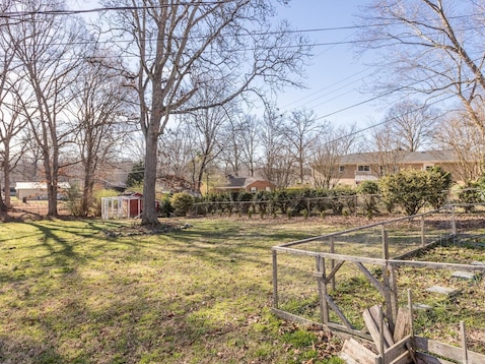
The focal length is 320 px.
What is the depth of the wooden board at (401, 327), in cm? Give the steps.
Opposite edges: (404, 308), (399, 341)
Actual size: about 27.4 cm
Apparent size = sqrt((404 - 399)^2 + (341 - 308)^2) = 33 px
Distance = focal length * actual size / apparent size = 320 * 27.4 / 33 = 265.7 cm
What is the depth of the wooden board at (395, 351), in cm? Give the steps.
Opposite edges: (383, 357), (410, 338)
Actual size: about 26.0 cm
Apparent size = sqrt((410 - 383)^2 + (357 - 338)^2) = 33 px
Distance = focal length * actual size / apparent size = 320 * 26.0 / 33 = 252.1 cm
